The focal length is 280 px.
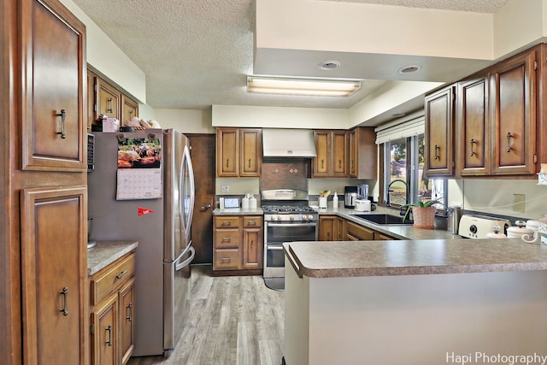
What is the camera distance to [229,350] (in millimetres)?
2180

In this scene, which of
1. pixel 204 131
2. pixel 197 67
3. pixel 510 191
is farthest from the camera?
pixel 204 131

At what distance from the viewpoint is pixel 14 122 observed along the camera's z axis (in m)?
0.87

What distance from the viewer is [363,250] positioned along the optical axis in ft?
4.62

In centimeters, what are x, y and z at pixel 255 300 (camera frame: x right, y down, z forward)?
(-20, 128, 307)

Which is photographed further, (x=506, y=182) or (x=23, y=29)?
(x=506, y=182)

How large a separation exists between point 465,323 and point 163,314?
191 cm

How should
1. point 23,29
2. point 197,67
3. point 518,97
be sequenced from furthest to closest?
1. point 197,67
2. point 518,97
3. point 23,29

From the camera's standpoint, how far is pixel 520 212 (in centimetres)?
190

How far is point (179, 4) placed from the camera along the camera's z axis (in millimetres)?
1719

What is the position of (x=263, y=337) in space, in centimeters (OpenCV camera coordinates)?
(-8, 129, 235)

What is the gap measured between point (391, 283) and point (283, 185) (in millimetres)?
3159

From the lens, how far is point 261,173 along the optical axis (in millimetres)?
4156

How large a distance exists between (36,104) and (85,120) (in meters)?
0.31

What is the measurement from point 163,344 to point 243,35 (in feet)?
7.71

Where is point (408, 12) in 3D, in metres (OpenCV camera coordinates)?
(0.82, -1.03, 1.71)

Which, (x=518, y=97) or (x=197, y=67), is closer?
(x=518, y=97)

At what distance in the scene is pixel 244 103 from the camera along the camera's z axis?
3.86 meters

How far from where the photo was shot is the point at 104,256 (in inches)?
64.0

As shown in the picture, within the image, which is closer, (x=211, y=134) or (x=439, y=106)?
(x=439, y=106)

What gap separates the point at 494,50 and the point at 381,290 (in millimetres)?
1632

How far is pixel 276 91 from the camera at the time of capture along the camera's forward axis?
301 centimetres

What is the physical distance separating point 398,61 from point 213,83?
6.47 ft
